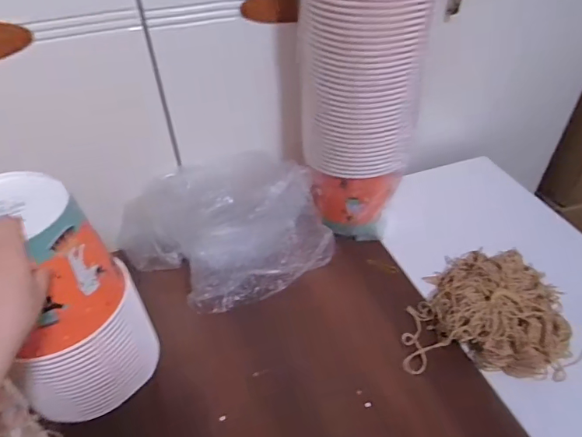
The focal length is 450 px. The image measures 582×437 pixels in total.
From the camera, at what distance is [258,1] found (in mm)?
666

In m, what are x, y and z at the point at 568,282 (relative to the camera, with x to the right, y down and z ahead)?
(0.561, 0.129, 0.870)

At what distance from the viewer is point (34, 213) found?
1.532 feet

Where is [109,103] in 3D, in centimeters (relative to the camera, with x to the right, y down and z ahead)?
(-33.5, -21.0, 89.9)

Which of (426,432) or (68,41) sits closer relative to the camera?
(426,432)

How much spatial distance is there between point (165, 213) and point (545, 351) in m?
0.585

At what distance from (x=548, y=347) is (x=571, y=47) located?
791 millimetres

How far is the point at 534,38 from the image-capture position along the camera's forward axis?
1.113m

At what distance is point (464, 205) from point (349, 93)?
0.581m

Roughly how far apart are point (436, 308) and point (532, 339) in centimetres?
13.6

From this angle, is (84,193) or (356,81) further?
(84,193)

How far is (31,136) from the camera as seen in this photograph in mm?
850

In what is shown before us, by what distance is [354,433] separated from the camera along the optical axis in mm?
539

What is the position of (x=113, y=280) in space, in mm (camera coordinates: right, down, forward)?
(-199, 72, 526)

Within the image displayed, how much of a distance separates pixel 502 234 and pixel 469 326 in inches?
19.88

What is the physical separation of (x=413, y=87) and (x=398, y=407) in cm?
43.3

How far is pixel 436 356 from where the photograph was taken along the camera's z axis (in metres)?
0.601

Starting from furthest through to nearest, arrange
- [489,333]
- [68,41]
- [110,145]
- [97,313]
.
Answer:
[110,145] → [68,41] → [489,333] → [97,313]

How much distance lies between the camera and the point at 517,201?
94.0 cm

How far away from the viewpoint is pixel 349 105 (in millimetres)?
656

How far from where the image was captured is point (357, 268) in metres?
0.741

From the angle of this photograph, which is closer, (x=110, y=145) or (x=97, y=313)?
(x=97, y=313)

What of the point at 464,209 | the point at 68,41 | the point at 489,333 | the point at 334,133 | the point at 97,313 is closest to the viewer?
the point at 97,313
